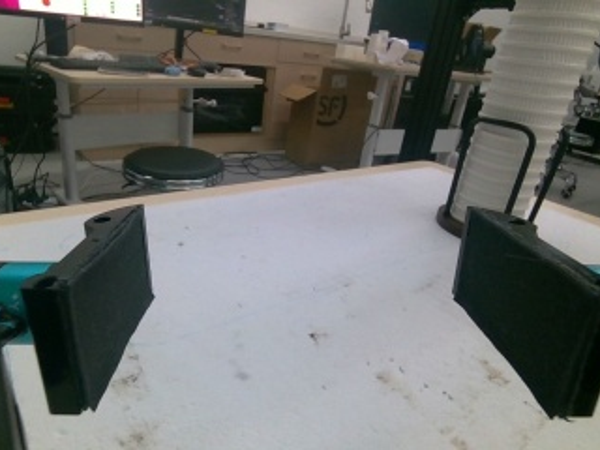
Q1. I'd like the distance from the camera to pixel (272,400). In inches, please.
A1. 8.7 inches.

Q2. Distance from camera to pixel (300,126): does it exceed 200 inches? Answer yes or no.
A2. No.

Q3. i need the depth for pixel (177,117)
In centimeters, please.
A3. 200.7 centimeters.

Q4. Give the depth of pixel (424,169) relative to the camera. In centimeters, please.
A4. 71.7 centimeters.

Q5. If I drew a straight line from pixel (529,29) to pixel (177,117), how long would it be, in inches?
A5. 72.7 inches.

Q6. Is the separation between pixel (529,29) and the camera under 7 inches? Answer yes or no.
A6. No.

